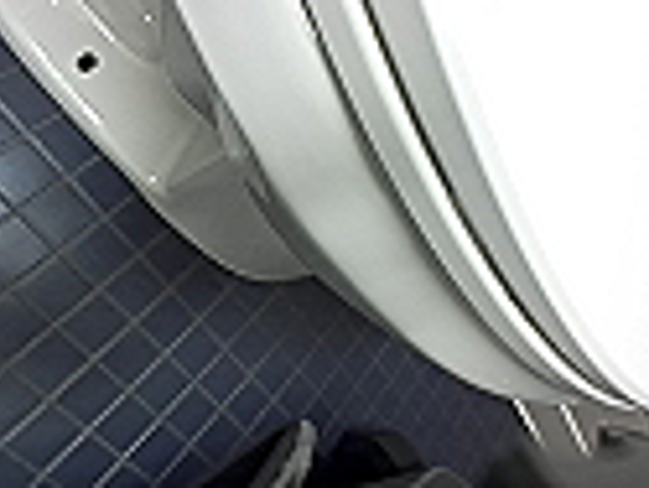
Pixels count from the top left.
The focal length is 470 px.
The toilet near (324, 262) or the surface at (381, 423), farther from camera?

The surface at (381, 423).

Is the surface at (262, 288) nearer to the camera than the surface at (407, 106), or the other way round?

The surface at (407, 106).

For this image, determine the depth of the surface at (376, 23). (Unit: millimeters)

~143 millimeters.

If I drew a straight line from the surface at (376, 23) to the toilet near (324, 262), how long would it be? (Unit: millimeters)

~113 millimeters.

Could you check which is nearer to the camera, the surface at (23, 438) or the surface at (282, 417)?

The surface at (23, 438).

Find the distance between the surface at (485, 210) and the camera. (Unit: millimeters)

~159 millimeters.

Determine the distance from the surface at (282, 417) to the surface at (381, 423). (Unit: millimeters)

~188 millimeters.

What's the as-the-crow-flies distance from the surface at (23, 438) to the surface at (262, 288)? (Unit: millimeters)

~293 millimeters.

